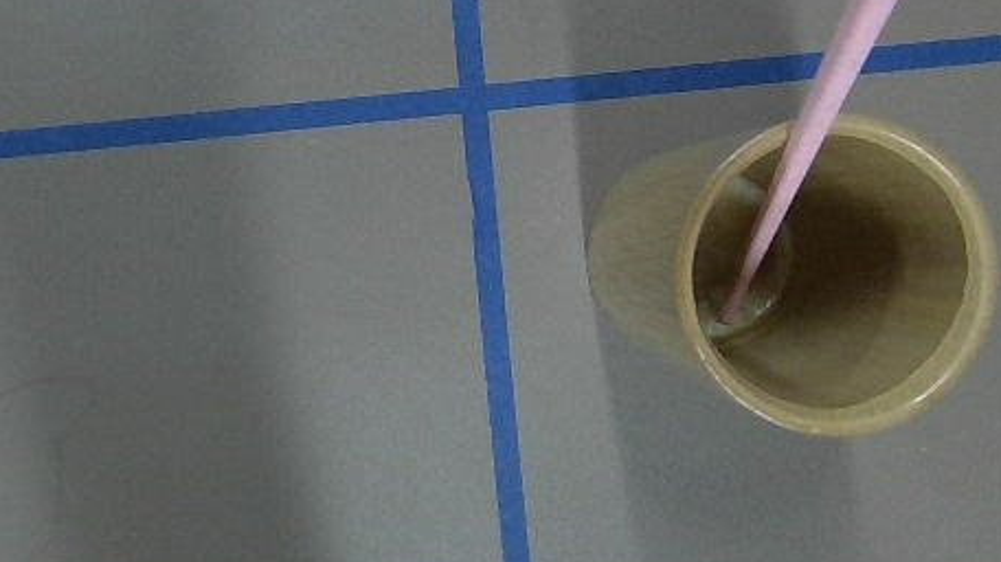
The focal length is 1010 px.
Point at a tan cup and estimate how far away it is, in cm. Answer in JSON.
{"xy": [868, 312], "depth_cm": 30.8}
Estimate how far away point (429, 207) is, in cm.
38.3
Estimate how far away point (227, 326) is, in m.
0.382
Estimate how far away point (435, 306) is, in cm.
38.3
